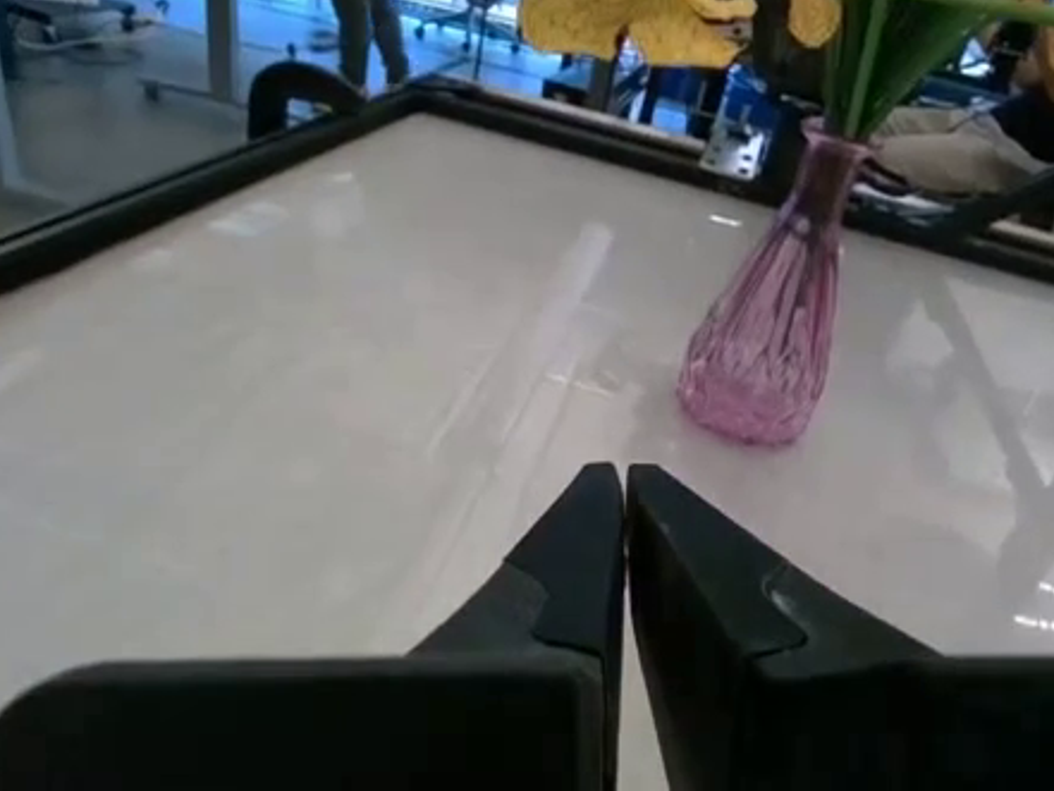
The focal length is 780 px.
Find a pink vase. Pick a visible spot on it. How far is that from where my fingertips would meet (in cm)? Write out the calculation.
Where the fingertips would meet: at (622, 504), depth ~ 11.0 cm
Pink vase: at (758, 352), depth ~ 36.7 cm
Ahead = object depth - fingertip depth = 36.7 - 11.0 = 25.7 cm
Right of the fingertips ~ 8.9 cm
Down from the fingertips ~ -2.7 cm
Total distance = sqrt(ahead**2 + right**2 + down**2) = sqrt(25.7**2 + 8.9**2 + (-2.7)**2) = 27.3 cm
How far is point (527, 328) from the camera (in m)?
0.439
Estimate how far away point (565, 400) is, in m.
0.385
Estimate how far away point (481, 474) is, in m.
0.327
